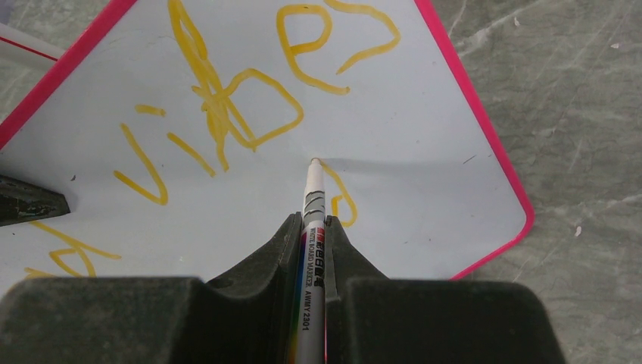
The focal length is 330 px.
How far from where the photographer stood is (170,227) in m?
0.192

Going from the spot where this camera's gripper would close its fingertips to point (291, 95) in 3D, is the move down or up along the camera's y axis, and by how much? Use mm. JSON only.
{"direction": "up", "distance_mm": 60}

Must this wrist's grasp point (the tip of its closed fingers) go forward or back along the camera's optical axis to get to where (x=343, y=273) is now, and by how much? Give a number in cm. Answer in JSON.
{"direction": "back", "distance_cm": 7.0}

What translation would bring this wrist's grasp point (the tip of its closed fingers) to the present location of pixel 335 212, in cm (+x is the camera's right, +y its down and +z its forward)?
(1.1, 0.1, 5.6)

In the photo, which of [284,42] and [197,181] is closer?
[284,42]

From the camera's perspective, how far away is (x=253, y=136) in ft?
0.557

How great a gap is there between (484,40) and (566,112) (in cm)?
9.4

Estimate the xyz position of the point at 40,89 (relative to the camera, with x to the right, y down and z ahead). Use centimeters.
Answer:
(-12.4, -3.9, 14.0)

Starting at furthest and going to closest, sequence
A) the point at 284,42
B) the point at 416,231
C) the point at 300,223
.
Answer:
1. the point at 416,231
2. the point at 284,42
3. the point at 300,223

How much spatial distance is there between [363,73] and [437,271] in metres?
0.167

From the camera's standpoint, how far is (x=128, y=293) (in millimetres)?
34

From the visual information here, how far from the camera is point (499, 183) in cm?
21.1

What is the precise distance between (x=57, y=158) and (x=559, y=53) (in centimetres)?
36.2

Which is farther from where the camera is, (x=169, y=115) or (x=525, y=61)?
(x=525, y=61)

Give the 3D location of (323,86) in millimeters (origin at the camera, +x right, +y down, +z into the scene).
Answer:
(-2, -46, 161)

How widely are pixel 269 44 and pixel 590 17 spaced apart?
28.5 cm

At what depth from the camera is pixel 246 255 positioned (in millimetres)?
214

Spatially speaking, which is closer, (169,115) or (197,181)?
(169,115)

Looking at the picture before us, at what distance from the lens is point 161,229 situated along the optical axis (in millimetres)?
192

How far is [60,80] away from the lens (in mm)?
140

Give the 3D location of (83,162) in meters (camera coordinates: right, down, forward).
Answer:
(-0.121, -0.009, 0.162)

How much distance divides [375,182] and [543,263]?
0.176 meters

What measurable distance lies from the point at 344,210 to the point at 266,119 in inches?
2.97

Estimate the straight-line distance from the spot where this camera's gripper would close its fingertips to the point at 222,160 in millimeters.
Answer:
63

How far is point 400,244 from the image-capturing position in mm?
229

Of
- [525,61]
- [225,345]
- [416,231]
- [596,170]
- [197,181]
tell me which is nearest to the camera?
[225,345]

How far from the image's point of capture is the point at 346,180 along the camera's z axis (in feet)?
0.631
